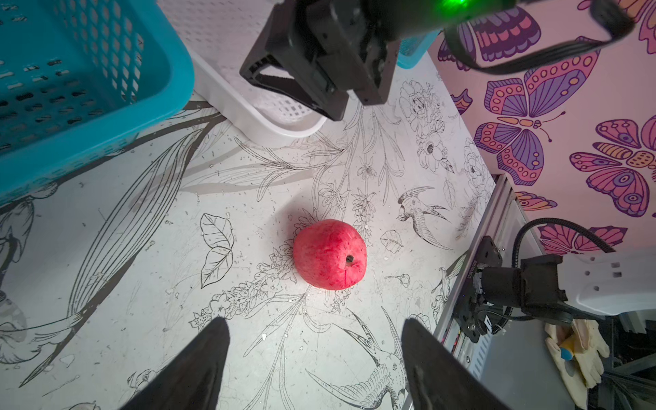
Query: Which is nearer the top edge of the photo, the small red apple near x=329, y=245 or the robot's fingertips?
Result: the small red apple near x=329, y=245
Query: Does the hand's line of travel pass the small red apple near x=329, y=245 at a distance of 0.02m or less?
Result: no
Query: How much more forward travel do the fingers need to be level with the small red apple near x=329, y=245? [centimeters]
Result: 11.5cm
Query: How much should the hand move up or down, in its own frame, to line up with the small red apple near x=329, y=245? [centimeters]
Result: down 4.6cm
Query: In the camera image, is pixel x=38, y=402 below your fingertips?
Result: yes
